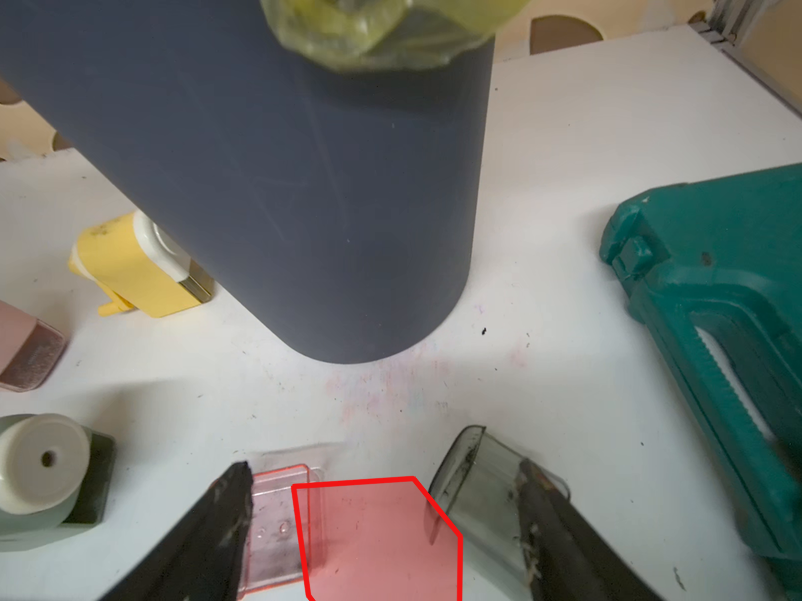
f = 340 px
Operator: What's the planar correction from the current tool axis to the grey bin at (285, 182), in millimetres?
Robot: left 35 mm, up 69 mm
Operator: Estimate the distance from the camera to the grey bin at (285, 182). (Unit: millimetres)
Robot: approx. 116 mm
